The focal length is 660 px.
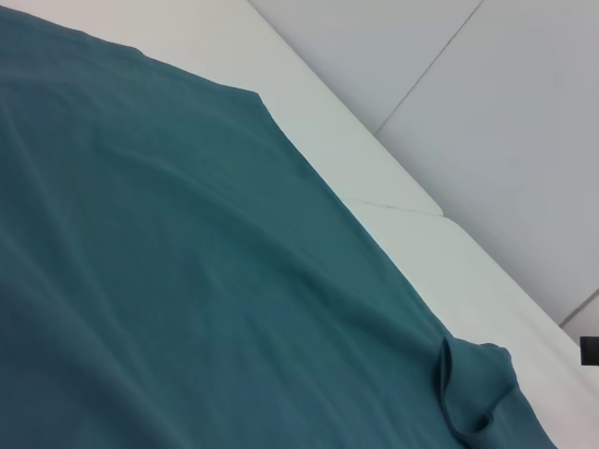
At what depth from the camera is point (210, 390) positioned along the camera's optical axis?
13.11 inches

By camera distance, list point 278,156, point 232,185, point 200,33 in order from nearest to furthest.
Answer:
point 232,185, point 278,156, point 200,33

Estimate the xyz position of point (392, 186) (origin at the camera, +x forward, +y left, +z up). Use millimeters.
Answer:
(853, -120, 49)

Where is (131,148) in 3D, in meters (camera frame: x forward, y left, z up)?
(0.477, 0.119, 0.054)

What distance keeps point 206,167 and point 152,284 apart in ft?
0.575

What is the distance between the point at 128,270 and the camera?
367 mm

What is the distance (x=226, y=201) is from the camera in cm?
49.0

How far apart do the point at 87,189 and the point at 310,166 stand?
309 mm

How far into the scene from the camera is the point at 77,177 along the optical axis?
405 mm

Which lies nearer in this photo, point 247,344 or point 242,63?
point 247,344

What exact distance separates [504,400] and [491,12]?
61.1cm

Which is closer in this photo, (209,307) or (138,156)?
(209,307)

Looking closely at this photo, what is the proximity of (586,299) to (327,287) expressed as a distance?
504 mm

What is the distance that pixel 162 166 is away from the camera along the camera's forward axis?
1.565ft

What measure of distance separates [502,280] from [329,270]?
382 millimetres

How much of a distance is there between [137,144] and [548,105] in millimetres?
599

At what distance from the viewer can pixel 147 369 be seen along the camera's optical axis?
0.315 meters

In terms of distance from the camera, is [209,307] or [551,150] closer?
[209,307]

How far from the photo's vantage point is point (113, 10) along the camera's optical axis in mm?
691

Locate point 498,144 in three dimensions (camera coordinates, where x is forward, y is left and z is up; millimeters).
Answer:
(913, -274, 110)

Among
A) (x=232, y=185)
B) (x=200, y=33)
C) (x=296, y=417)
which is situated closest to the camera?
(x=296, y=417)

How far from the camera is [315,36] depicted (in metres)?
1.094

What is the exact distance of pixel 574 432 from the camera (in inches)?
23.52
